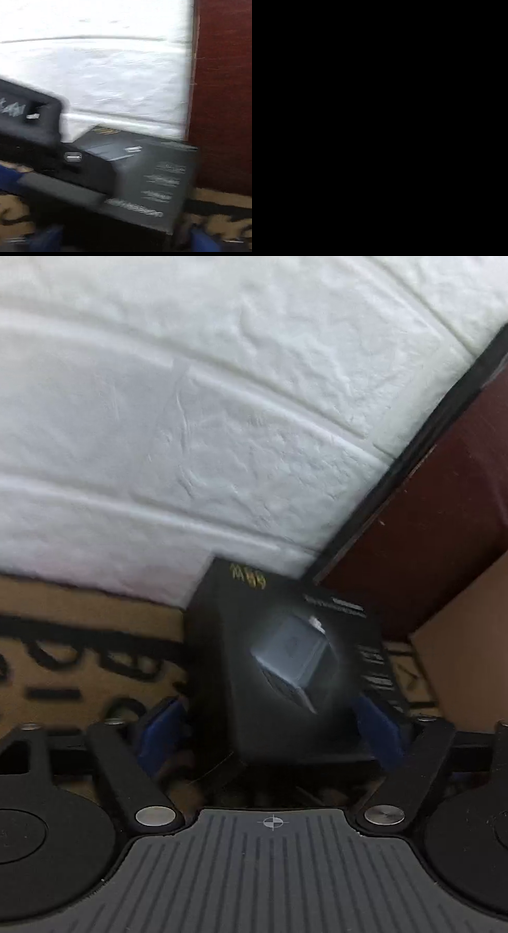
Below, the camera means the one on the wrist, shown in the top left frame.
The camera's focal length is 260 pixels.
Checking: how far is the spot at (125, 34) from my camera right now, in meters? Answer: Close to 0.226 m.
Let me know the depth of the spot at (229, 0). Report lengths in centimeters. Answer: Somewhere near 17.2 cm.
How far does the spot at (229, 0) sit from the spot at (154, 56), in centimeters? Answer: It comes to 8.3 cm.
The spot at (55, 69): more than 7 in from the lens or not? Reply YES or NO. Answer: YES.
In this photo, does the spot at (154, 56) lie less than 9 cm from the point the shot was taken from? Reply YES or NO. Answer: NO.
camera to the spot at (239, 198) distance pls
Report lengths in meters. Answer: The camera is 0.213 m from the spot at (239, 198).
